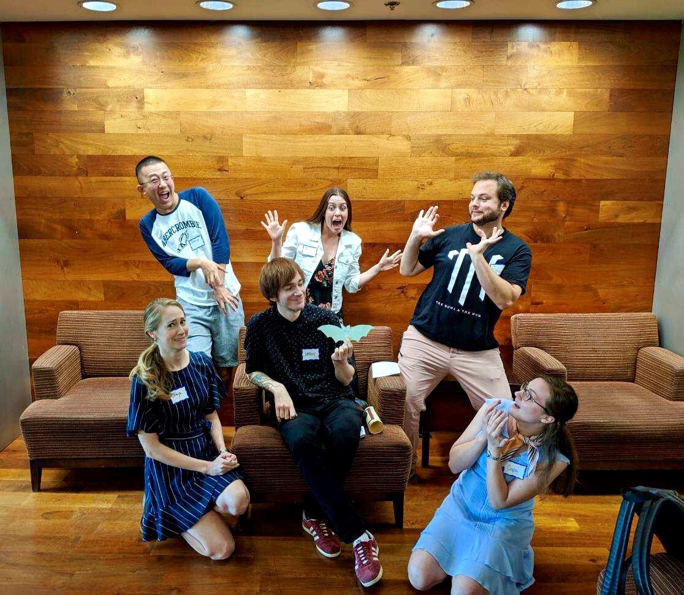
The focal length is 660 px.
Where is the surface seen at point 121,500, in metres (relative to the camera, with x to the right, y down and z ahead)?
(-1.15, 1.06, 3.42)

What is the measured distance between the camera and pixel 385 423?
10.8ft

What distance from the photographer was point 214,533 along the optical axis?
293cm

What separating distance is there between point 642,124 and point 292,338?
8.46 ft

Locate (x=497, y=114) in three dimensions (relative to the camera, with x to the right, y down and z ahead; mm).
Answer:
(944, -1105, 3967)

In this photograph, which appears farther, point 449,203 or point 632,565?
point 449,203

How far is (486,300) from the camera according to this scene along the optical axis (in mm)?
3428

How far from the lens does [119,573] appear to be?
283 cm

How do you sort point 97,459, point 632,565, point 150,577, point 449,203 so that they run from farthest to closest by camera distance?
point 449,203, point 97,459, point 150,577, point 632,565

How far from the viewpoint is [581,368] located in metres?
3.97

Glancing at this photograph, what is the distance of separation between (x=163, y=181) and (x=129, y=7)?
3.21 ft

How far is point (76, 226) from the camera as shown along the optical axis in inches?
163

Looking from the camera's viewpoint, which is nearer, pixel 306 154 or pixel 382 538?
pixel 382 538

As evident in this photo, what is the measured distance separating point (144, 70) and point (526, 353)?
282 centimetres

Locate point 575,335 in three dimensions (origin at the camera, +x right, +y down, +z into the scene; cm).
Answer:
(141, 23, 397)

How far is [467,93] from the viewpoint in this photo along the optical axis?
155 inches

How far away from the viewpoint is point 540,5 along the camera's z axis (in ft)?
11.7

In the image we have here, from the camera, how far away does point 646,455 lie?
11.3 ft

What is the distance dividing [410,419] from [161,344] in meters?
1.41

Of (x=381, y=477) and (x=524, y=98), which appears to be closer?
(x=381, y=477)

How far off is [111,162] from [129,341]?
3.65 ft

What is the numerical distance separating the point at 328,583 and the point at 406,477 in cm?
62

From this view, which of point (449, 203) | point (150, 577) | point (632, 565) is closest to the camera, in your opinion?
point (632, 565)
